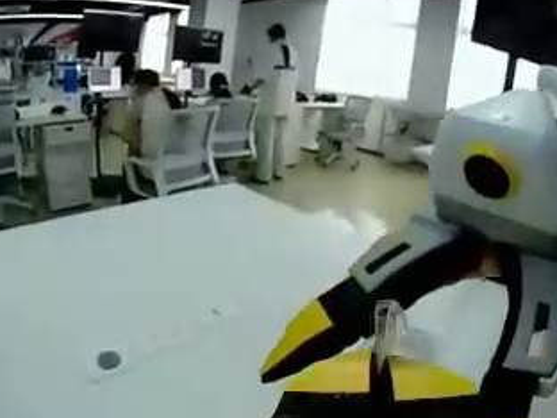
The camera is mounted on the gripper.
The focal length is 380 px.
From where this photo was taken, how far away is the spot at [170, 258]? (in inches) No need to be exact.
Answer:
32
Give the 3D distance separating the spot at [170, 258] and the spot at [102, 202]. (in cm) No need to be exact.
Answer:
274
